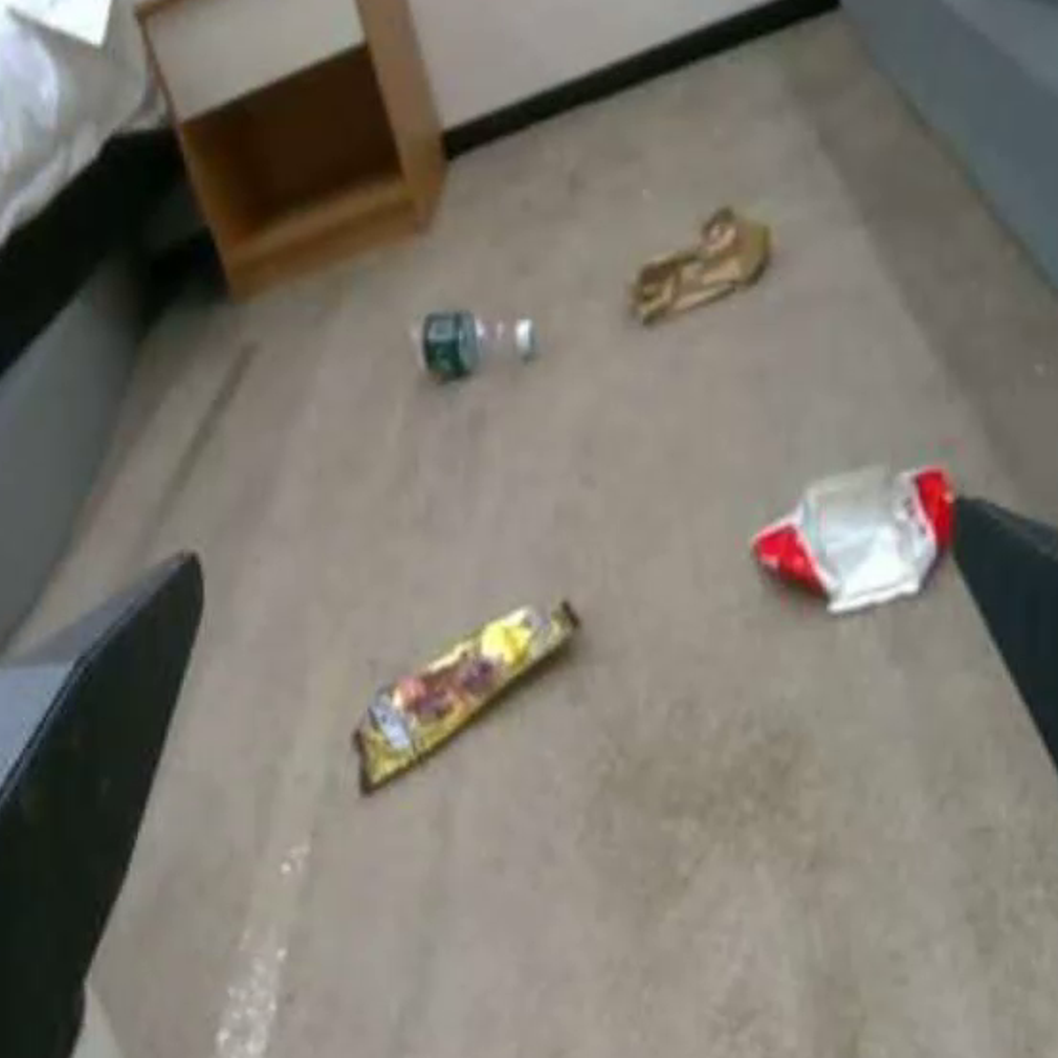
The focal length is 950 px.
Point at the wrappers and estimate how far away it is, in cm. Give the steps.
Pixel: (462, 695)
Opposite edges: (437, 658), (479, 716)
Size in the image = √((479 − 437)² + (716 − 658)²) = 72 px
Actual size ≈ 6.3 cm
Distance = focal length × actual size / size in the image = 950 × 6.3 / 72 = 83.1 cm
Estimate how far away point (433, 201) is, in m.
1.826
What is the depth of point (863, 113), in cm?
141.9
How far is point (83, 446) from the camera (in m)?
1.425
